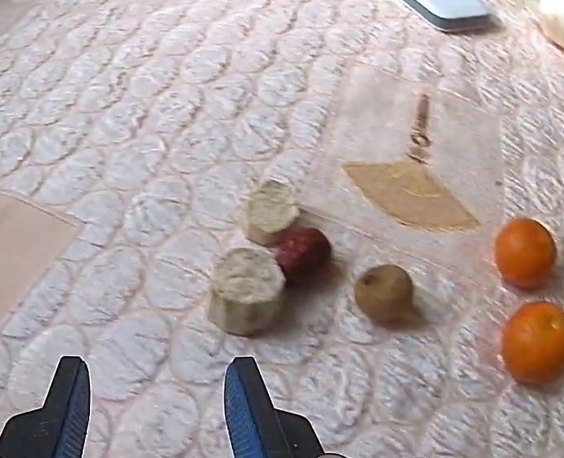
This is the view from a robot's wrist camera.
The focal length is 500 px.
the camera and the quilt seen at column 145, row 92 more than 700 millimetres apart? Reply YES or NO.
NO
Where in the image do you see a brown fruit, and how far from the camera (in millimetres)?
column 385, row 294, 200 millimetres
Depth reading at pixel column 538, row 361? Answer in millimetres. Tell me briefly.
About 183 millimetres.
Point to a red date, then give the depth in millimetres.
column 306, row 254, 213 millimetres
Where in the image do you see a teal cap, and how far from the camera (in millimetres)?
This photo doesn't show any teal cap.
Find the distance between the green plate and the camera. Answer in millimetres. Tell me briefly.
I can't find the green plate in this picture.
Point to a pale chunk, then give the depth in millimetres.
column 245, row 292, 198 millimetres
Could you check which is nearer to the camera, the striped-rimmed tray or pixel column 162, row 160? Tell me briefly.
I can't see the striped-rimmed tray here.
